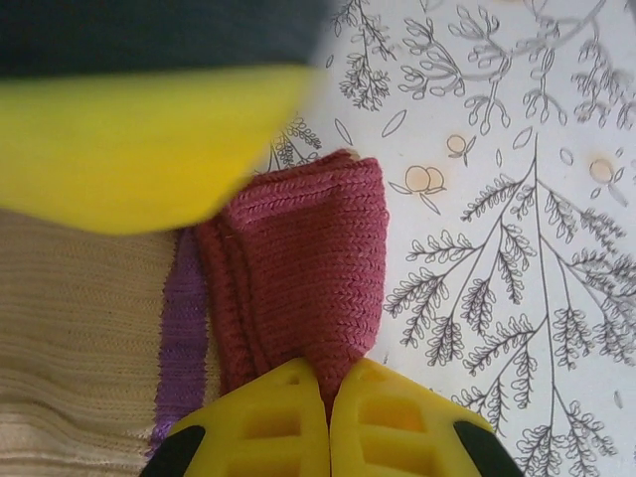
what is distance of the point at <438, 240> to the camera
Reply in plain English.
Answer:
Seen from the camera, the point at <438, 240> lies at a depth of 12.6 cm.
If you measured from the camera, would the point at <288, 300> or the point at <437, 148> be closer? Reply in plain English.
Answer:
Looking at the point at <288, 300> and the point at <437, 148>, what sits nearer the lens is the point at <288, 300>.
Distance of the point at <585, 304> relative to the point at <63, 339>? Reply in plain English.
Answer:
In the real scene, the point at <63, 339> and the point at <585, 304> are separated by 16.0 cm, point to point.
Quick one: depth of the point at <347, 230>? Reply in plain English.
Answer:
As far as I can tell, the point at <347, 230> is 9.3 cm from the camera.
Distance of the point at <585, 304> from the lens? Reply in plain English.
Answer:
The point at <585, 304> is at a depth of 12.6 cm.
If I'm looking through this camera, how far away is the point at <609, 453>? Reply in plain English.
Answer:
Looking through the camera, the point at <609, 453> is about 11.5 cm away.
Report the depth value at the point at <63, 339>. Reply in plain English.
Answer:
The camera depth at the point at <63, 339> is 10.7 cm.
Say how far the point at <438, 240> is from the point at <347, 230>. Reply in plain English.
Answer:
From the point at <438, 240> to the point at <347, 230> it is 4.6 cm.
